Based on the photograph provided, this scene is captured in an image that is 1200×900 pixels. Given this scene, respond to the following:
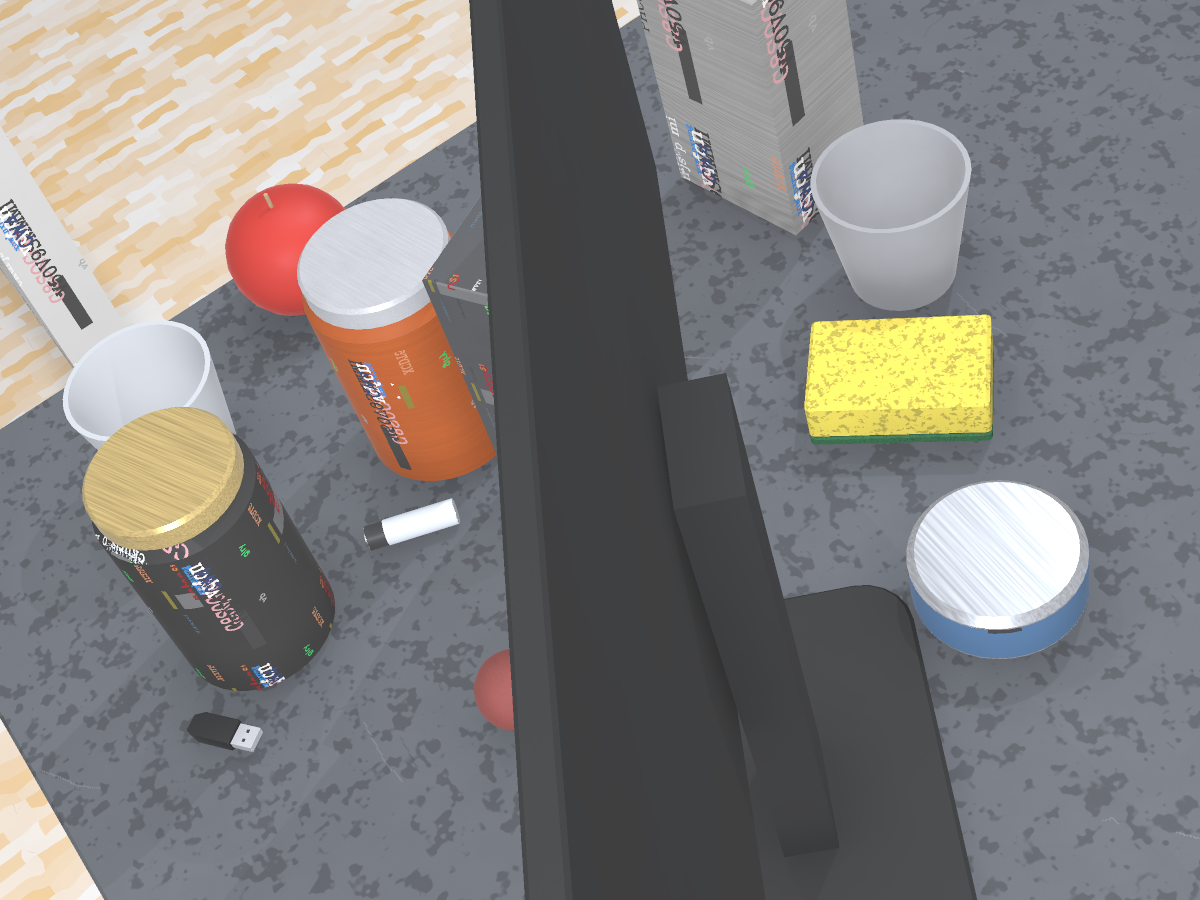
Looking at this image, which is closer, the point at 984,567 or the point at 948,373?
the point at 984,567

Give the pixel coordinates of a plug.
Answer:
[224, 732]

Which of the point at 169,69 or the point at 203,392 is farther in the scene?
the point at 169,69

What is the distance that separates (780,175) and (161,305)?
1.454 meters

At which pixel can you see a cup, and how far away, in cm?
(895, 194), 104.5 cm

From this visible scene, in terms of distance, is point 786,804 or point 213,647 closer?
point 786,804

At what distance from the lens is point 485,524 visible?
3.290 ft

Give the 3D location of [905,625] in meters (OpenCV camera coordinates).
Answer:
(0.147, 0.084, 0.897)

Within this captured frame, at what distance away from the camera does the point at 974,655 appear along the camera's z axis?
0.885 m

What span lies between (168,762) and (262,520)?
0.490 feet

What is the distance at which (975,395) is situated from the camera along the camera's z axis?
0.945 m

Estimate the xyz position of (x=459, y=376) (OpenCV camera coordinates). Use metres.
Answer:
(-0.073, -0.038, 0.969)

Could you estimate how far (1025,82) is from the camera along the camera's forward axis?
1.118m

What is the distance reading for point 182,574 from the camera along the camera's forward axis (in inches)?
34.63

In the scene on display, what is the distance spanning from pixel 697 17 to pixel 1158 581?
1.239ft

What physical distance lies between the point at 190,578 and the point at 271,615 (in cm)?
5.7

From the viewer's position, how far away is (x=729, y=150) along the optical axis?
106.9 centimetres

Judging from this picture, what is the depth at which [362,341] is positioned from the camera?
932 mm

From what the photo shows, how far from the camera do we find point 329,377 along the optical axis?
109.4cm
